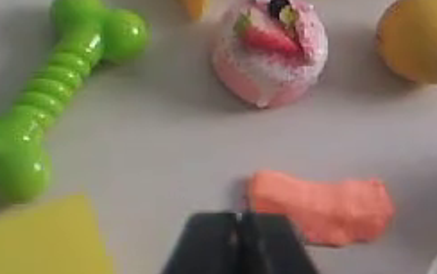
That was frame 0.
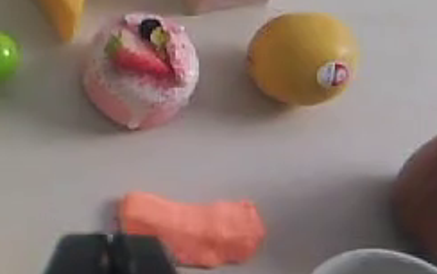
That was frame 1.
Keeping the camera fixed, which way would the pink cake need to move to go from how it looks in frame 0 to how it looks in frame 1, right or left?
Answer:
left
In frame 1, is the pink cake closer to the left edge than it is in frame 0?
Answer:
yes
